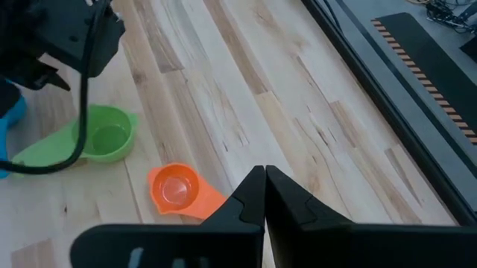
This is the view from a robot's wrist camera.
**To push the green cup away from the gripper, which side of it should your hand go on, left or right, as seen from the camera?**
right

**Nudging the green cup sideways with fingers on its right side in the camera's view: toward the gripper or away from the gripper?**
away from the gripper

